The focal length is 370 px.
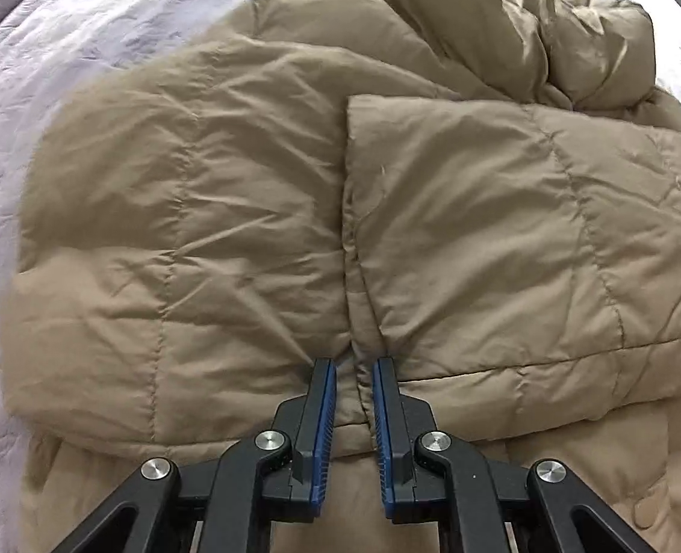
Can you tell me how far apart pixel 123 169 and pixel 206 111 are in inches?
1.55

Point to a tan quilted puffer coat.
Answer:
[244,199]

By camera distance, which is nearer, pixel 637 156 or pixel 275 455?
pixel 275 455

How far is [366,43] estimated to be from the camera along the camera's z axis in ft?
0.467

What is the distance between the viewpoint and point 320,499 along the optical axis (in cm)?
6.3

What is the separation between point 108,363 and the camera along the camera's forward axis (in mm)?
100

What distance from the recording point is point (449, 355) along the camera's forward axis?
0.370ft

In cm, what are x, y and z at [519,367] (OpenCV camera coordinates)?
(5.8, 3.0, 10.9)

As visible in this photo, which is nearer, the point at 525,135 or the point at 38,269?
the point at 38,269

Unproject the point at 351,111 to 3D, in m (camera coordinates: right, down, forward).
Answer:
(0.004, -0.062, 0.131)

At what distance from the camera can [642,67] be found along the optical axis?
16.1cm

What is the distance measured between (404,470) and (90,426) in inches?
3.80

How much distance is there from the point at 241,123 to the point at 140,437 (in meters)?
0.114

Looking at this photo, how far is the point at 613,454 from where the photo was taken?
0.346 feet

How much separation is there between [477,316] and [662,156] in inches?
6.54

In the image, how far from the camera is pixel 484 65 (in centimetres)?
16.5

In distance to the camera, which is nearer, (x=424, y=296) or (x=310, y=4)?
(x=424, y=296)

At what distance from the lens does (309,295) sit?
0.388 ft
